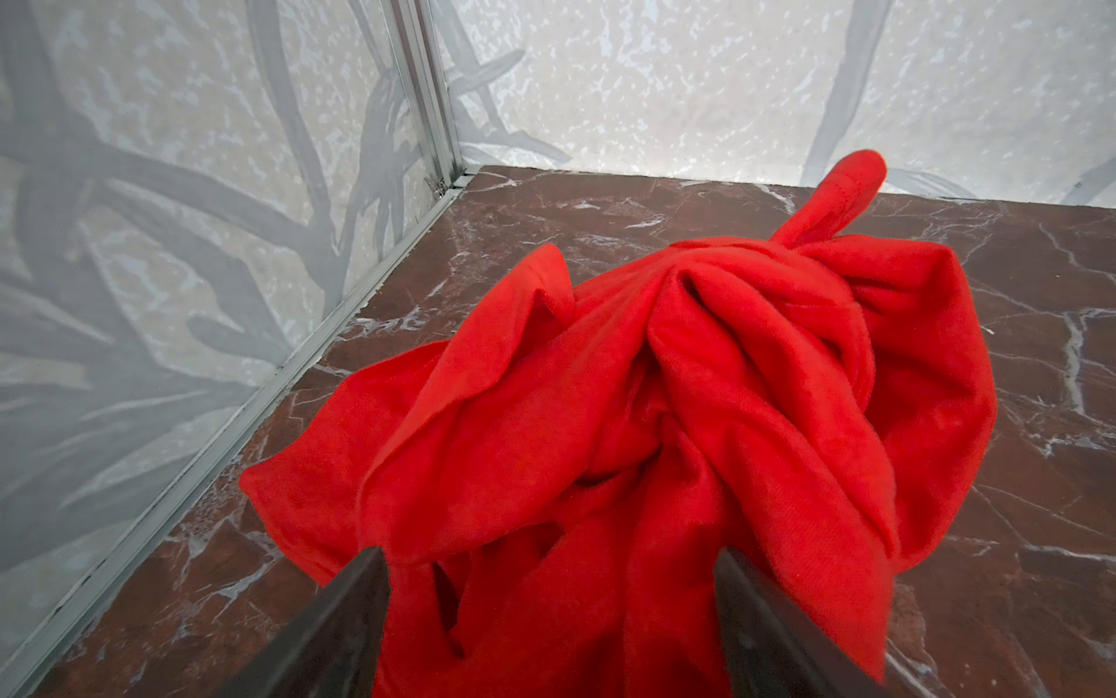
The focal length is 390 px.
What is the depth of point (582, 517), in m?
0.12
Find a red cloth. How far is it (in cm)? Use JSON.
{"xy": [750, 396], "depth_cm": 10.3}
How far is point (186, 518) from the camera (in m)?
0.19
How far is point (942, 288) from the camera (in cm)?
14.9
